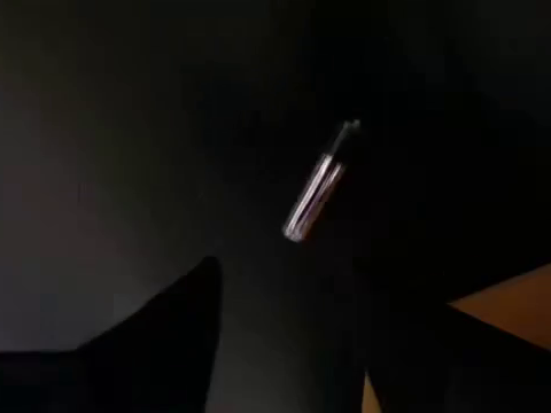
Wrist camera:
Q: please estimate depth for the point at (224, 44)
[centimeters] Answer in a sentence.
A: Looking through the camera, the point at (224, 44) is about 11.3 cm away.
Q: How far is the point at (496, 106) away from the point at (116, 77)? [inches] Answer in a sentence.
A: Taking depth into account, the point at (496, 106) and the point at (116, 77) are 4.7 in apart.
